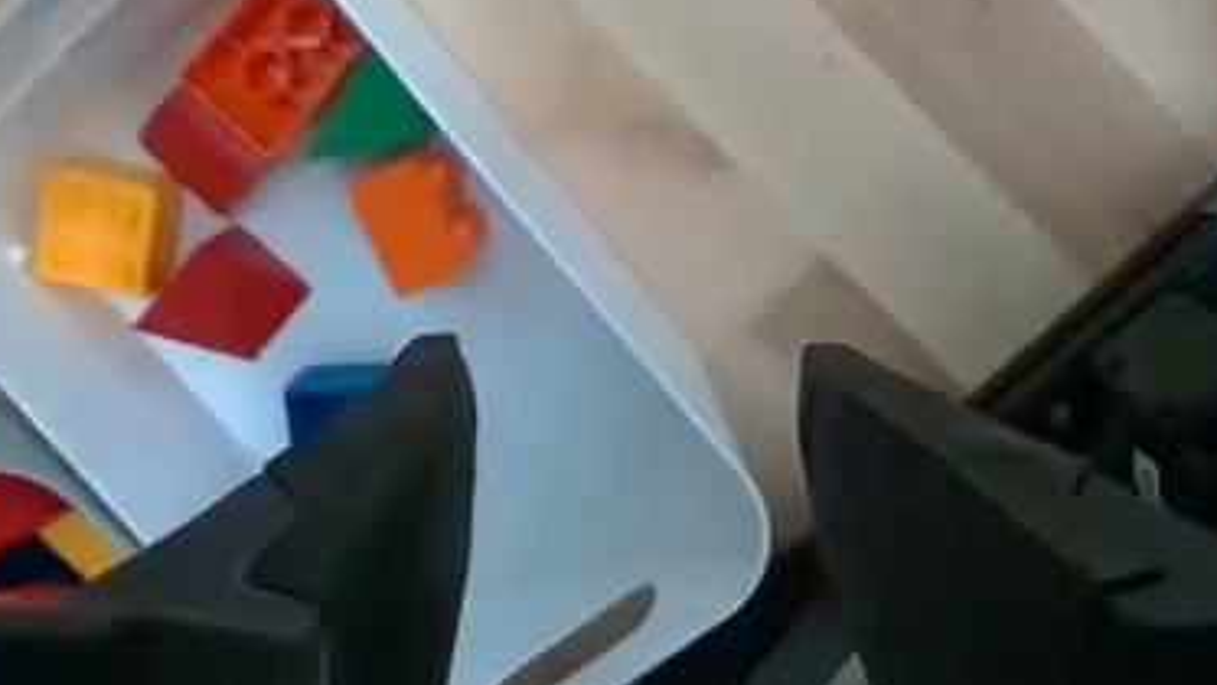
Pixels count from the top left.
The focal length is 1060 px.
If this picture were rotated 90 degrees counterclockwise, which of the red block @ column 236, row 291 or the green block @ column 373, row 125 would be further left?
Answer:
the green block
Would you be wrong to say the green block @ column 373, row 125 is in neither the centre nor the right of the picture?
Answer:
no
